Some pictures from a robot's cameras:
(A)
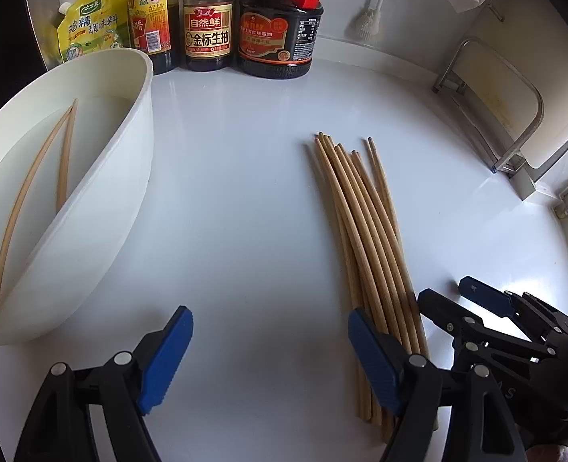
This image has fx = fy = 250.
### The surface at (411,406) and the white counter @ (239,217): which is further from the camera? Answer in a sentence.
In terms of distance to the camera, between the surface at (411,406) and the white counter @ (239,217) the larger belongs to the white counter @ (239,217).

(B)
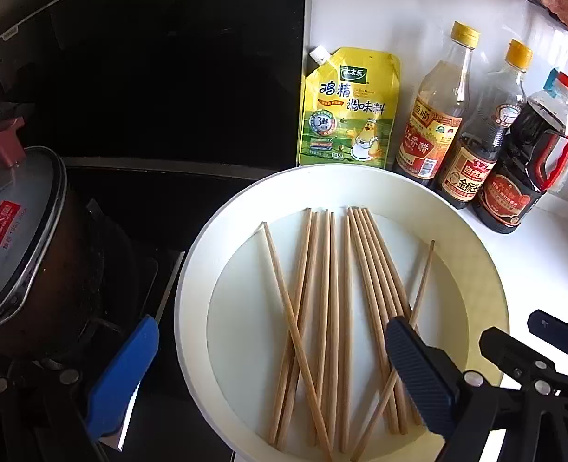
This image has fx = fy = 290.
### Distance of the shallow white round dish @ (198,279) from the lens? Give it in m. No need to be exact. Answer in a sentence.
From the lens, the shallow white round dish @ (198,279) is about 0.23 meters away.

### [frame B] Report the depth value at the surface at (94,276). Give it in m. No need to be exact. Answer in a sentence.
The camera depth at the surface at (94,276) is 0.21 meters.

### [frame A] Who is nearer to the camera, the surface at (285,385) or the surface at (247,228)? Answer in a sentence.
Comparing how far the surface at (285,385) and the surface at (247,228) are from the camera, the nearer is the surface at (285,385).

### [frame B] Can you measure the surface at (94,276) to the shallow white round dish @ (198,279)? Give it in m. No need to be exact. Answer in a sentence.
The vector from the surface at (94,276) to the shallow white round dish @ (198,279) has a length of 0.10 meters.

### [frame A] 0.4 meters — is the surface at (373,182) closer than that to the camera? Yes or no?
yes

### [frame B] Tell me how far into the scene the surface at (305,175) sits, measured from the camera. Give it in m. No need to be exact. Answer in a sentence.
In camera coordinates, the surface at (305,175) has a depth of 0.28 meters.

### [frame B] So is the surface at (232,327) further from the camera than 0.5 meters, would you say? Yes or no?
no

